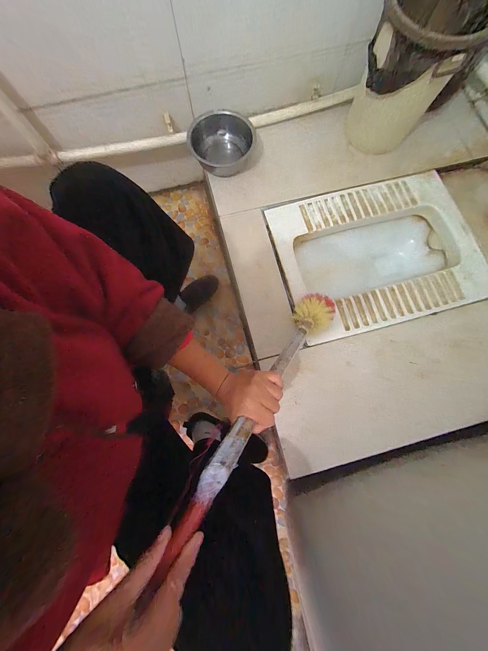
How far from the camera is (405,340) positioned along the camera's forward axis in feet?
1.723

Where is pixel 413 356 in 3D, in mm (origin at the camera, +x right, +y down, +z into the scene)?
(420, 77, 518)

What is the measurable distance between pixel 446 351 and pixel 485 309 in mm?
168

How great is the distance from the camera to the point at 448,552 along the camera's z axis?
13.62 inches

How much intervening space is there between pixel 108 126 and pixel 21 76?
0.553 ft

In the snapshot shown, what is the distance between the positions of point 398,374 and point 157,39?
93.6 cm

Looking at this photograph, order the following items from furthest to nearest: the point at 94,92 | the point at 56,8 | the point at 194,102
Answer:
the point at 194,102
the point at 94,92
the point at 56,8

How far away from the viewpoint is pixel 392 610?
301mm

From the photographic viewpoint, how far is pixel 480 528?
356 millimetres

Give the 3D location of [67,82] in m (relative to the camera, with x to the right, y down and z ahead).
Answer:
(-0.423, -0.580, 0.499)

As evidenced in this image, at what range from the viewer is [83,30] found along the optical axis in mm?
435

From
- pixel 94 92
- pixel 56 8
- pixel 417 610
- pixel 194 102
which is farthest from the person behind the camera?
pixel 194 102

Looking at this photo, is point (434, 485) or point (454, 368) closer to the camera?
point (434, 485)

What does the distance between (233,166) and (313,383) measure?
2.112 feet

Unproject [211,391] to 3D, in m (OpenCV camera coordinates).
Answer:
(-0.053, 0.110, 0.348)

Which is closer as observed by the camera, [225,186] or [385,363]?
[385,363]

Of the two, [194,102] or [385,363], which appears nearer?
[385,363]

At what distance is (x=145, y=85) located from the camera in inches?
21.08

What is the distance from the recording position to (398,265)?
29.00 inches

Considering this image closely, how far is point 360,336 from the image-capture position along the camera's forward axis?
52.9 centimetres

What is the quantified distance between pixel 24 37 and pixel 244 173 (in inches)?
20.14

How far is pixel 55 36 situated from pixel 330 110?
69.7cm

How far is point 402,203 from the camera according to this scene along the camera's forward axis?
0.612m
